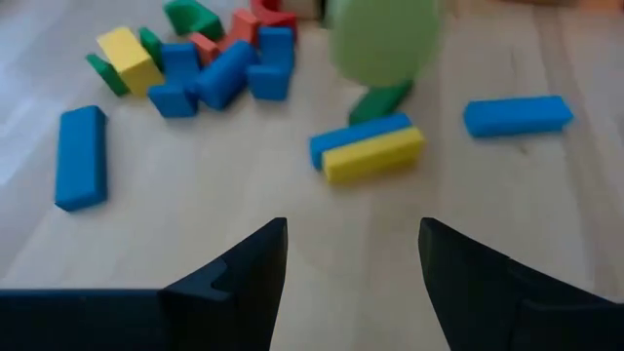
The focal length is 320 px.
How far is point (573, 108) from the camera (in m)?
0.265
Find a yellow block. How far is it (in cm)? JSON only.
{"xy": [131, 59], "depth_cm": 26.8}
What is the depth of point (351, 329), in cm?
18.6
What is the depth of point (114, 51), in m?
0.275
